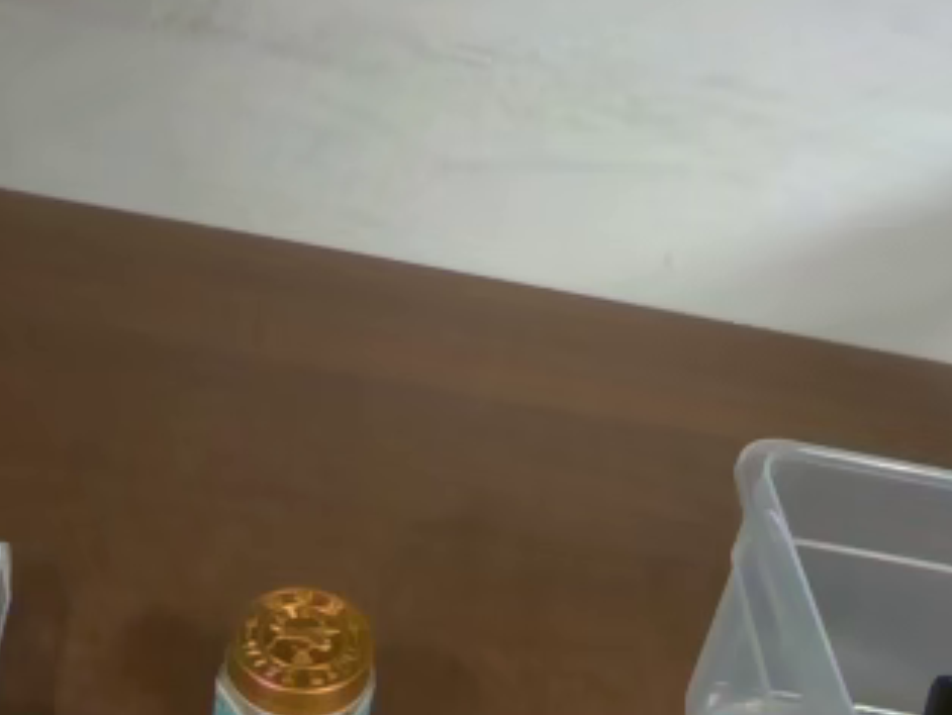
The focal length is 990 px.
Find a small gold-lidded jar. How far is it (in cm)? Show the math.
Location: (298, 671)
Edges: (215, 689), (366, 703)
Apparent size = √((366 - 215)² + (703 - 689)²) = 152 px
Actual size ≈ 4.0 cm
Depth = focal length × actual size / apparent size = 990 × 4.0 / 152 = 26.1 cm
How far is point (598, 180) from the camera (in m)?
0.596
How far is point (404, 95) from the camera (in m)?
0.576
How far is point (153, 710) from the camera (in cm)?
29.5
